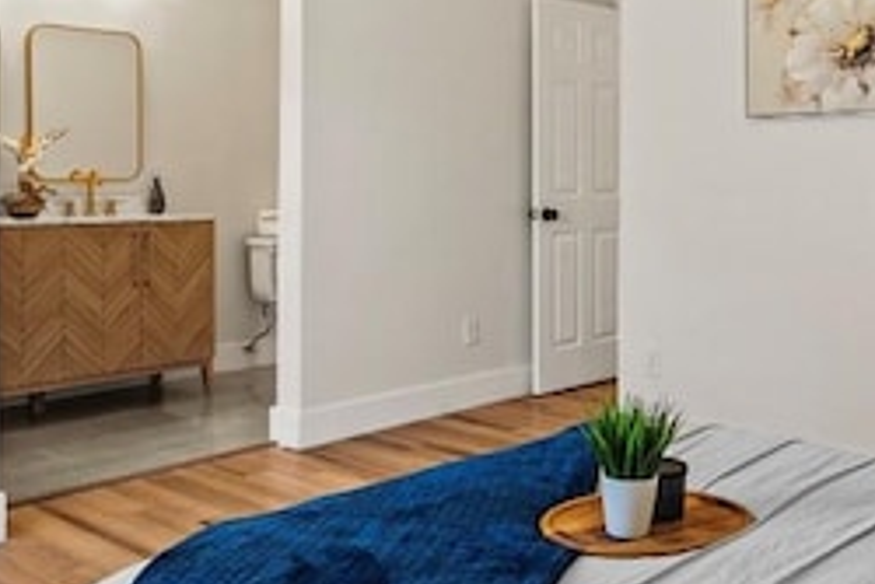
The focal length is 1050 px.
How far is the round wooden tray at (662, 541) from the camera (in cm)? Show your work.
Edge pixels: (538, 528), (755, 522)
Actual size ≈ 34.7 cm
Apparent size = √((755 − 538)² + (528 − 522)²) = 217 px
Distance from the camera = focal length × actual size / apparent size = 1050 × 34.7 / 217 = 167.9 cm
